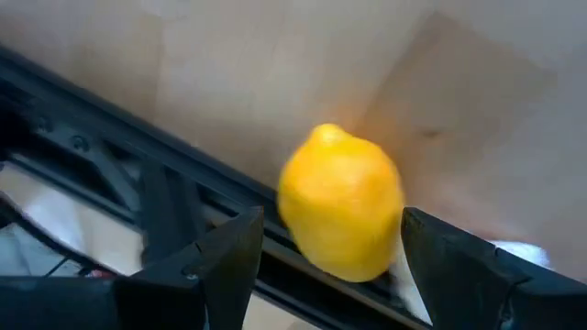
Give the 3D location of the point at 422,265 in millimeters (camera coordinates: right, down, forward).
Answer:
(33, 26, 77)

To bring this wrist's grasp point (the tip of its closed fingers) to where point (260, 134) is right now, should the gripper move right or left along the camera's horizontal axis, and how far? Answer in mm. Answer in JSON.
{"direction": "left", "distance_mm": 30}

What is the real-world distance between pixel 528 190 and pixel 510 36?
0.076 metres

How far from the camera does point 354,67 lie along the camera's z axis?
13.0 centimetres

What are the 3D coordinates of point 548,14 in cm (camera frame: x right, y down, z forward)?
(8.7, -5.3, 10.2)

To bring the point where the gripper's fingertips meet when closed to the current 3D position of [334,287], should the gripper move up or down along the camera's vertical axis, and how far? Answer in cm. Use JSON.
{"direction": "down", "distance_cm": 5.8}

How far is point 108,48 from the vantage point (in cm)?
15.7

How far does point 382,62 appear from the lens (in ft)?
0.411

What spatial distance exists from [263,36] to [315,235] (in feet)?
0.295

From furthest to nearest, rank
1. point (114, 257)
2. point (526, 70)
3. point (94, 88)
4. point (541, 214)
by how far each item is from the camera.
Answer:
point (114, 257), point (94, 88), point (541, 214), point (526, 70)

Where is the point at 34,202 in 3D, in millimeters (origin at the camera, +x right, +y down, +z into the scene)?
(-238, 31, 268)

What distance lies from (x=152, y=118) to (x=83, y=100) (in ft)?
0.126

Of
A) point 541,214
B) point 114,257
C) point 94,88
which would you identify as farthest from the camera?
point 114,257

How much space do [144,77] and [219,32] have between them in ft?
0.182

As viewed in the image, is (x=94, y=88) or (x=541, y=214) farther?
(x=94, y=88)

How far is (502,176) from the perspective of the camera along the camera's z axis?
14.1 centimetres

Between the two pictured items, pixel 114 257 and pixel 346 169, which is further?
pixel 114 257

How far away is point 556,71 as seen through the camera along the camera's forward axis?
0.110 meters

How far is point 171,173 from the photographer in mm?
166

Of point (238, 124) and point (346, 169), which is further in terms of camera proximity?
point (238, 124)

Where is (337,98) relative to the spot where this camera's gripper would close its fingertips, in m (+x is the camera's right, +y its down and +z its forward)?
(0.010, -0.052, 0.030)

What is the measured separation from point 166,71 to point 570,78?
0.585 feet

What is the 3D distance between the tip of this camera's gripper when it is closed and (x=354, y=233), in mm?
16

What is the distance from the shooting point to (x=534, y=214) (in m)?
0.148

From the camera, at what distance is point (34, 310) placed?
36 millimetres

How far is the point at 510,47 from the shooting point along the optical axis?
0.110 m

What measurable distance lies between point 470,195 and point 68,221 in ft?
1.072
